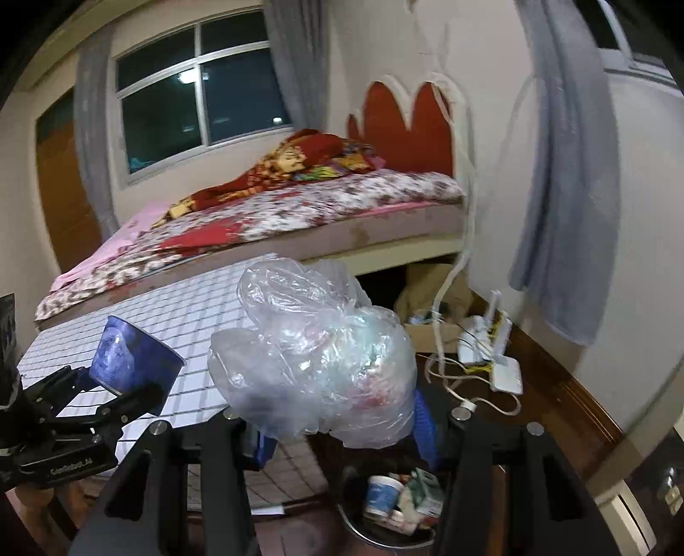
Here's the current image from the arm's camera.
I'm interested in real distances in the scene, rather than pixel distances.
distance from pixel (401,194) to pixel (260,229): 46.9cm
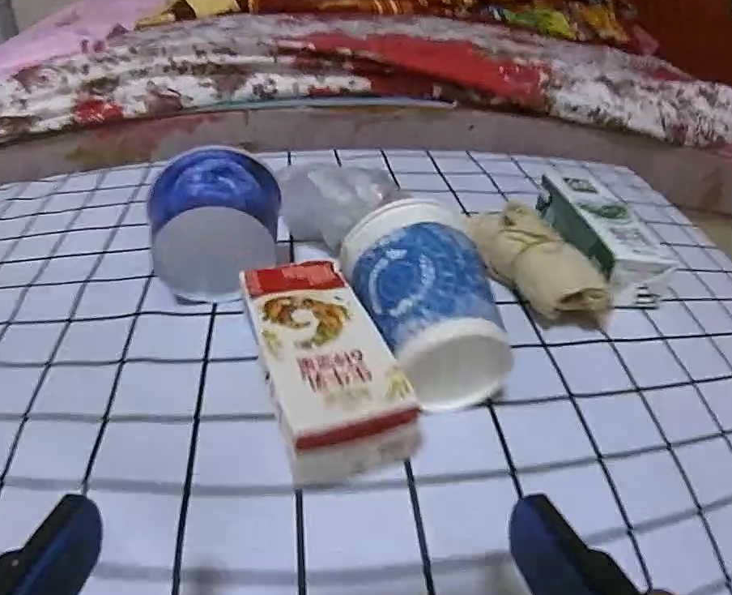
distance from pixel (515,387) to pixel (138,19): 128.6cm
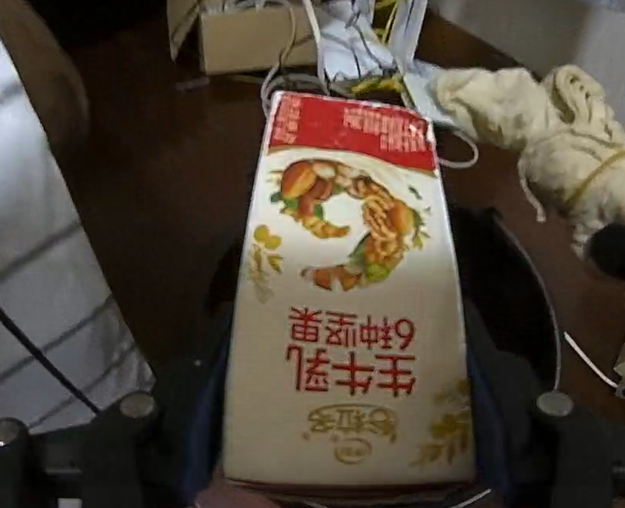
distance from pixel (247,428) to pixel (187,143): 62.3cm
